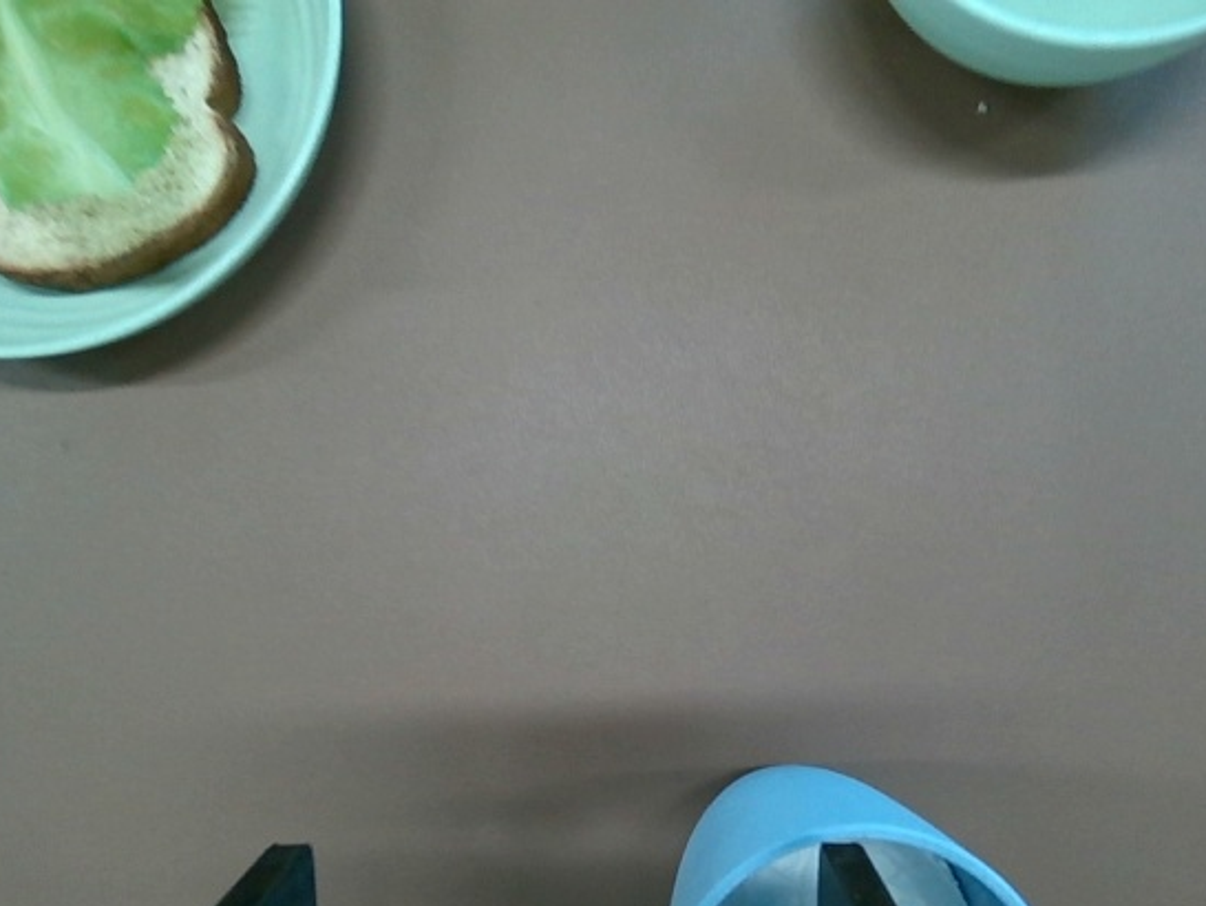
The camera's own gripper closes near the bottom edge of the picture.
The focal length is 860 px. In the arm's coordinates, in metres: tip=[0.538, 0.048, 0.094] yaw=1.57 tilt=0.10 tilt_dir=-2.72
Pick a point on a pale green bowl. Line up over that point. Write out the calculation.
Pale green bowl: at (1025, 43)
Spot straight below the gripper: (604, 741)
Error right in the image: about 0.112 m
Error up in the image: about 0.185 m
Image right, in the arm's axes = (cos(yaw), sin(yaw)) = (cos(1.57), sin(1.57)) = (0.001, 1.000)
Image up, in the arm's axes = (-sin(yaw), cos(yaw)) = (-1.000, 0.001)
Move = error right * image right + error up * image up = 0.112 * (0.001, 1.000) + 0.185 * (-1.000, 0.001) = (-0.185, 0.112) m
Target = tip + move = (0.538, 0.048) + (-0.185, 0.112) = (0.353, 0.160) m
Distance to move = sqrt((-0.185)^2 + 0.112^2) = 0.216 m
Already lined up (within 0.02 m)? 0.216 >= 0.02, so no
